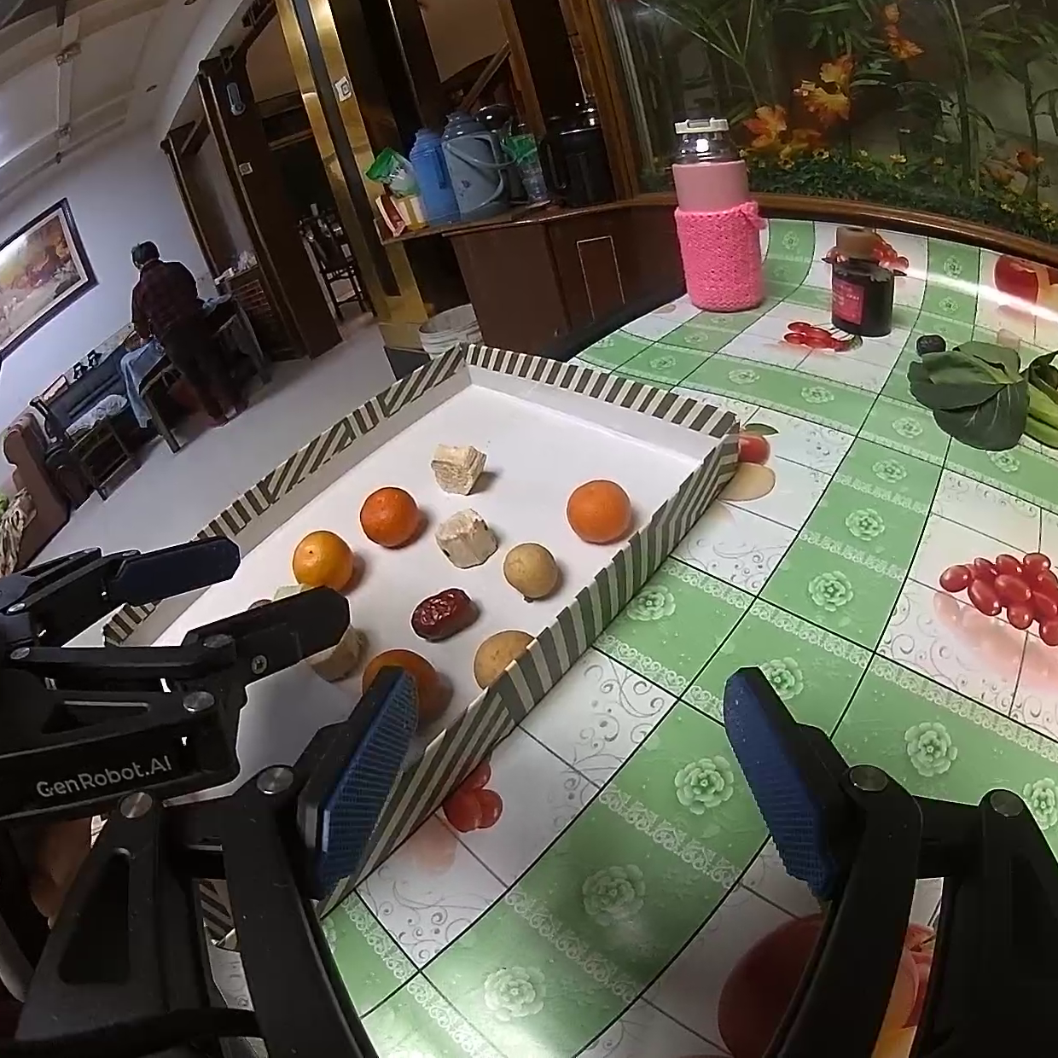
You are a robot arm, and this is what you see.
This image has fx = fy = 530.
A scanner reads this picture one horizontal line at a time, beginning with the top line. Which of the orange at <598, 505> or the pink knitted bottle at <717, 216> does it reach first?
the pink knitted bottle

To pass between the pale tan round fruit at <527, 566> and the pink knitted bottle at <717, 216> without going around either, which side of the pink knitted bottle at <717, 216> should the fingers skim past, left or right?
left

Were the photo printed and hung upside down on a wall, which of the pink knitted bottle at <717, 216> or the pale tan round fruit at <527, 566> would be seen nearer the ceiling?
the pale tan round fruit

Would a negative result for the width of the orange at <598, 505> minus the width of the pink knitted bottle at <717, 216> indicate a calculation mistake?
no

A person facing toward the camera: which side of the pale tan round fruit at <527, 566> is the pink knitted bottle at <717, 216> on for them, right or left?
left

